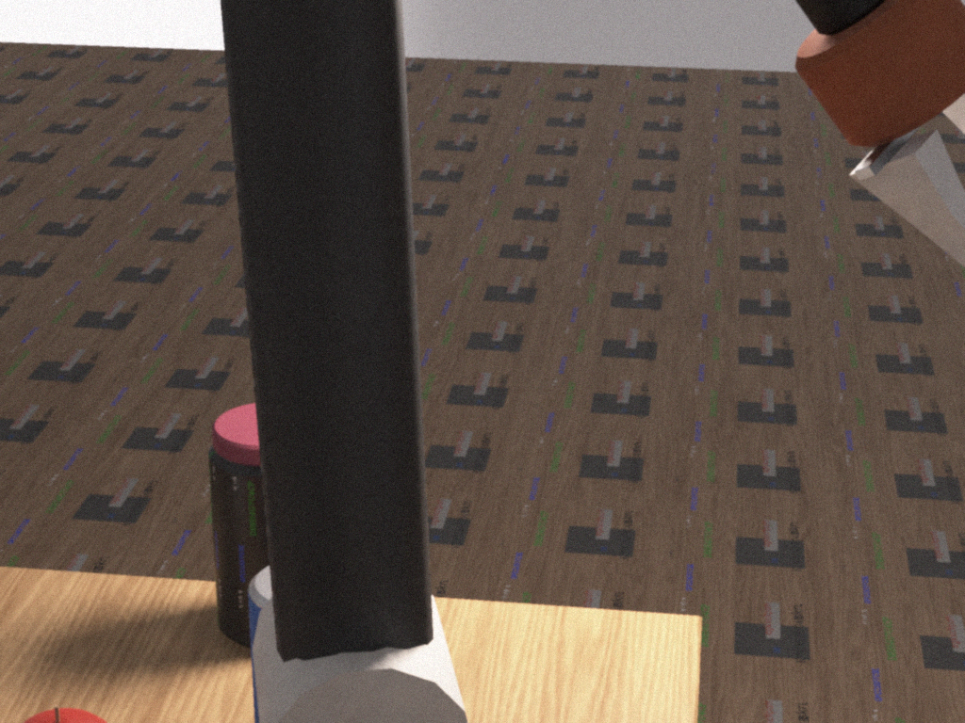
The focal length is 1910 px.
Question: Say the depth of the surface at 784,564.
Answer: roughly 2.8 metres

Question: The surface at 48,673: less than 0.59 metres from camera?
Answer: no

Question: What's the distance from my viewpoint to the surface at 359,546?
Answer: roughly 0.9 metres

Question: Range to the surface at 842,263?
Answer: roughly 4.0 metres

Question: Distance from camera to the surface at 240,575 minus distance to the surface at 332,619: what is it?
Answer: roughly 0.3 metres

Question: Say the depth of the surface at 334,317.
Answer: roughly 0.9 metres

